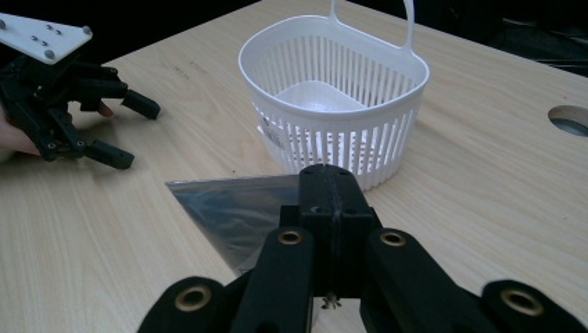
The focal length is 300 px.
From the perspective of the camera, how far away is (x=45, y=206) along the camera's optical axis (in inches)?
11.88

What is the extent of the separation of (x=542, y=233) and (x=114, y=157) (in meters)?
0.384

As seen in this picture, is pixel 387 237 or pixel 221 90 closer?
pixel 387 237

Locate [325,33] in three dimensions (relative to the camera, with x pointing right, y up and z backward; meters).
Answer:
(0.031, 0.129, -0.294)

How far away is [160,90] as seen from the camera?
0.420 metres

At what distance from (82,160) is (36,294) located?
0.501 feet

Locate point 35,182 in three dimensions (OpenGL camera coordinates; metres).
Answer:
(-0.280, -0.018, -0.325)

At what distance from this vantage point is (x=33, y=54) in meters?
0.245

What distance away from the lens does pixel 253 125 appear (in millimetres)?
350

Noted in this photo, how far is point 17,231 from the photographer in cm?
28.5

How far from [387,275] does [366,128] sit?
0.155 meters

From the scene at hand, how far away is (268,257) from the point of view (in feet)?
0.210

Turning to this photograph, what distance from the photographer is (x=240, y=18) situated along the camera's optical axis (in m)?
0.553

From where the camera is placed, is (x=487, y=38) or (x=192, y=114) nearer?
(x=192, y=114)

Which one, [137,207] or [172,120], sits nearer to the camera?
[137,207]

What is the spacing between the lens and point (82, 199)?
0.992 ft

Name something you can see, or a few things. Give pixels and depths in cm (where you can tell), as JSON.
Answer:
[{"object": "white slotted basket", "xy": [336, 104], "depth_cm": 33.5}, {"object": "grey foil pouch", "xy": [239, 211]}]

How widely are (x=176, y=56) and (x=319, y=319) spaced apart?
44.4cm
